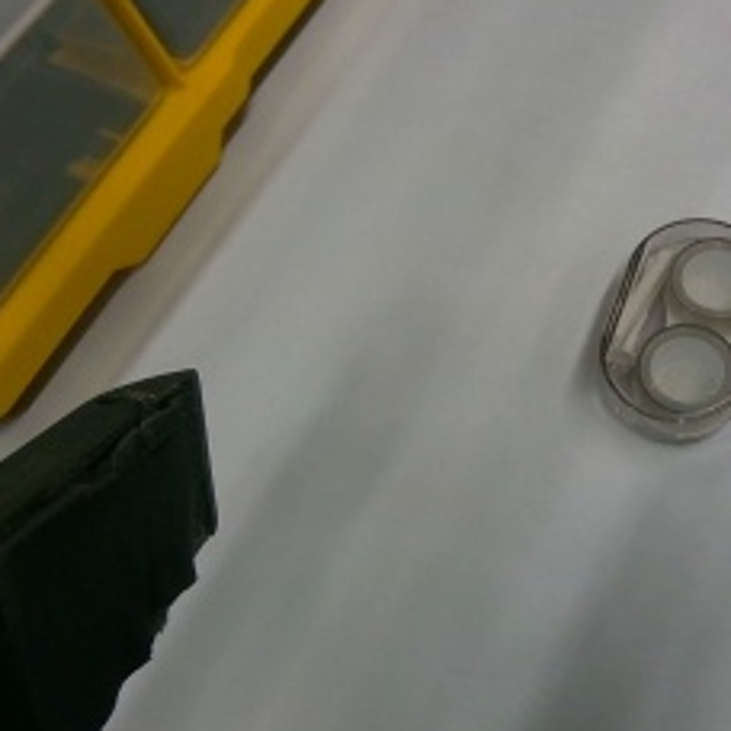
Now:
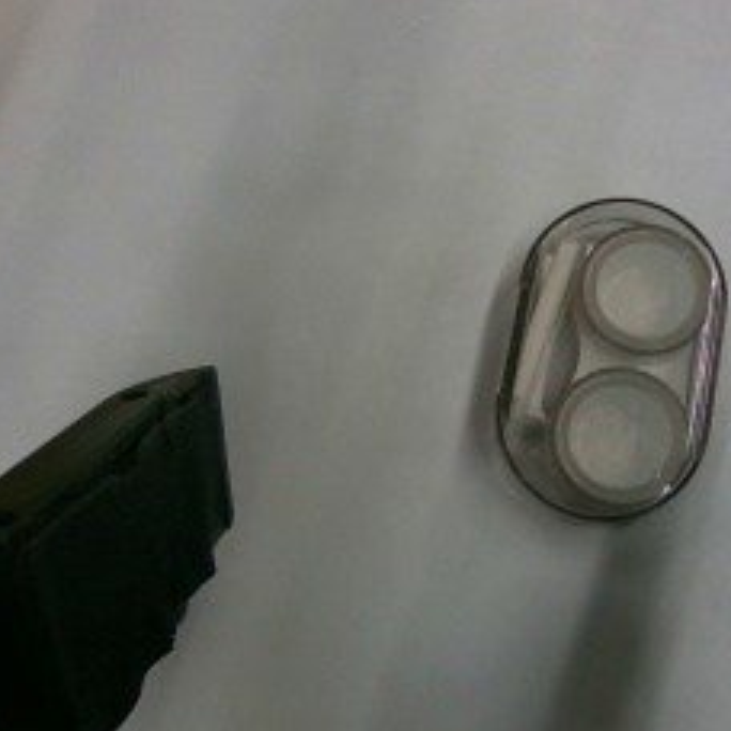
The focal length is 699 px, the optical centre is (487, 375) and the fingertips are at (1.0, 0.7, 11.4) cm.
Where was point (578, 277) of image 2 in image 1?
[669, 270]
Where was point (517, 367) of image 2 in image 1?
[620, 317]
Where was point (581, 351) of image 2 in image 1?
[667, 314]
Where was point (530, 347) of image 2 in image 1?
[630, 306]
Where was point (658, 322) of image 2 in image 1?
[725, 300]
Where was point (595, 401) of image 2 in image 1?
[673, 345]
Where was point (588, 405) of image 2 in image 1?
[667, 347]
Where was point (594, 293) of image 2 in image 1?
[680, 279]
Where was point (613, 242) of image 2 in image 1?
[696, 248]
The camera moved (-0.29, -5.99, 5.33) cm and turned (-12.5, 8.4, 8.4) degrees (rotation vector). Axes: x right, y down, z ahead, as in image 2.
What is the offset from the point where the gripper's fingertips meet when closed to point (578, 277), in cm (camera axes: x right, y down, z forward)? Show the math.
Match in image 1: (669, 270)
Lens distortion: small
Corrected for the turn = (669, 270) rotated by (12.5, -8.4, -8.4) degrees = (541, 92)
Shift in y = 92 - 277 = -185 px
Pixels from centre = 92 - 375 = -283 px
Depth = (focal length × move down - pixels from centre × move ahead) / shift = (699 × (-5.99) - (-283) × 5.33) / (-185) = (-4187.01 - (-1508.39)) / (-185) = -2678.62 / (-185) = 14.5 cm
Right of the camera = (x - centre x) × depth / focal length = (578 - 487) × 14.5 / 699 = 1.9 cm
Down from the camera = (y - centre y) × depth / focal length = (277 - 375) × 14.5 / 699 = -2.0 cm
From the fingertips = (right, down, depth) - fingertips = (1.9, -2.0, 14.5) - (1.0, 0.7, 11.4) = (0.9, -2.7, 3.1) cm
Between the fingers? no
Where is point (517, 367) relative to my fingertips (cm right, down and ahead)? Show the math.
Match in image 1: (620, 317)
Lens distortion: small
Corrected for the turn = (620, 317) rotated by (12.5, -8.4, -8.4) degrees = (498, 148)
Shift in y = 148 - 367 = -219 px
Pixels from centre = 148 - 375 = -227 px
Depth = (focal length × move down - pixels from centre × move ahead) / shift = (699 × (-5.99) - (-227) × 5.33) / (-219) = (-4187.01 - (-1209.91)) / (-219) = -2977.1 / (-219) = 13.6 cm
Right of the camera = (x - centre x) × depth / focal length = (517 - 487) × 13.6 / 699 = 0.6 cm
Down from the camera = (y - centre y) × depth / focal length = (367 - 375) × 13.6 / 699 = -0.2 cm
From the fingertips = (right, down, depth) - fingertips = (0.6, -0.2, 13.6) - (1.0, 0.7, 11.4) = (-0.4, -0.9, 2.2) cm
Between the fingers? no
